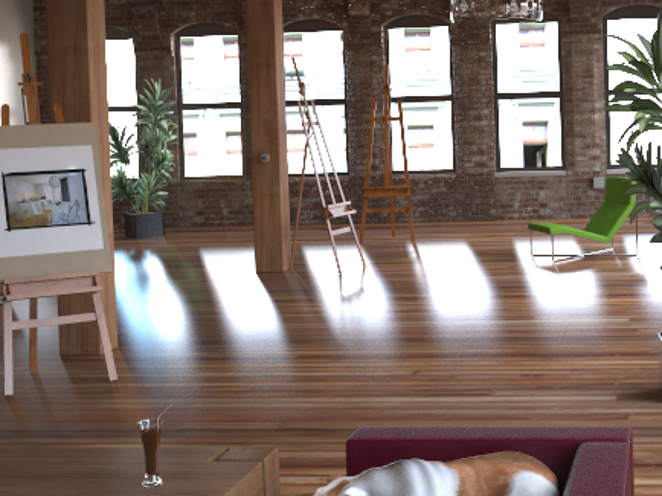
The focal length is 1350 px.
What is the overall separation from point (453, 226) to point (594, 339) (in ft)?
29.2

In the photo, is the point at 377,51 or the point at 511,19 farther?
the point at 377,51

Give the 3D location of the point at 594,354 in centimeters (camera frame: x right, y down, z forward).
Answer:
(165, 67, 845)

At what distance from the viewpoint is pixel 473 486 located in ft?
12.3

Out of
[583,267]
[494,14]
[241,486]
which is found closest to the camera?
[241,486]

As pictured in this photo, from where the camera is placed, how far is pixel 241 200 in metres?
18.8

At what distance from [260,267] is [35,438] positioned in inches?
264

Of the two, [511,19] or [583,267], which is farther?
[583,267]

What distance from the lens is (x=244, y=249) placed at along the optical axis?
1605 cm

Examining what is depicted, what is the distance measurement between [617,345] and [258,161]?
571 centimetres

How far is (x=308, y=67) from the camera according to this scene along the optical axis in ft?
60.8

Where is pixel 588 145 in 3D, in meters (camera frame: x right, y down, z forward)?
(3.38, -1.34, 17.53)

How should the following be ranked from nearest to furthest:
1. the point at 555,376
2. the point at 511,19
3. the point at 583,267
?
1. the point at 555,376
2. the point at 511,19
3. the point at 583,267

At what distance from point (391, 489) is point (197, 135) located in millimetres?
15569

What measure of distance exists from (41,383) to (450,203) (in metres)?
10.2

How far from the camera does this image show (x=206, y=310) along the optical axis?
11250 mm

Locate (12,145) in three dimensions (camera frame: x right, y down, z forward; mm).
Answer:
(-1916, -631, 8474)

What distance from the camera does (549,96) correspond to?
58.2 ft

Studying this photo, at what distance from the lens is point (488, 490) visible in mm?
3749

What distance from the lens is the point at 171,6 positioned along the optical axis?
735 inches

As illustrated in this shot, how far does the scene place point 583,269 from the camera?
1272 cm

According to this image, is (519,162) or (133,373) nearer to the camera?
(133,373)

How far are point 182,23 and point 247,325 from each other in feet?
30.1
